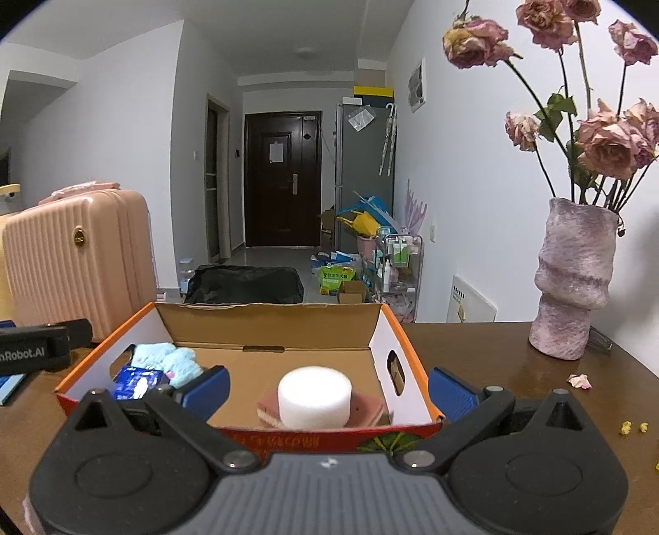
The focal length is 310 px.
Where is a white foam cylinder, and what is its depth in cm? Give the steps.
Pixel: (314, 394)
Edges: (278, 397), (350, 397)
Size in pixels = 350 - 278 = 72 px
Real size ≈ 5.7 cm
Depth = focal length * real size / size in pixels = 310 * 5.7 / 72 = 24.5 cm
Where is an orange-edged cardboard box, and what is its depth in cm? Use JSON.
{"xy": [259, 342], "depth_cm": 41.4}
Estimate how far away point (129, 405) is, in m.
0.076
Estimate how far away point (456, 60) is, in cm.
20.5
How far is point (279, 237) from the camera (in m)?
4.729
